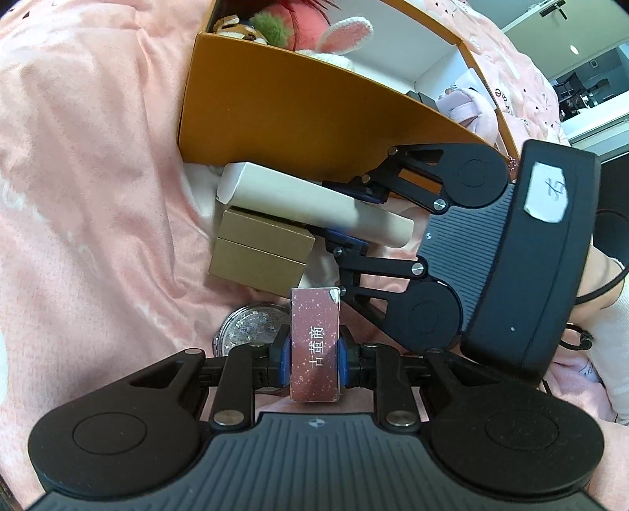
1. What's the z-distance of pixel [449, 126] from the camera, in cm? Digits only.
16.8
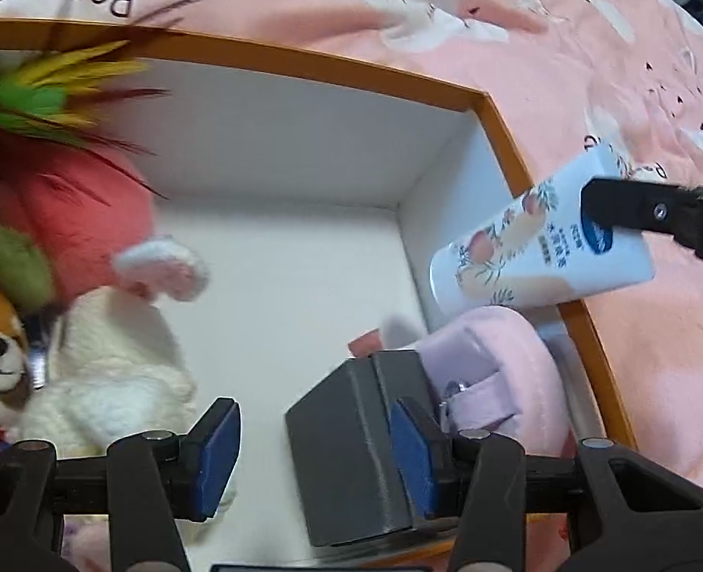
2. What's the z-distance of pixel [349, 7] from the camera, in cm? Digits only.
42.1
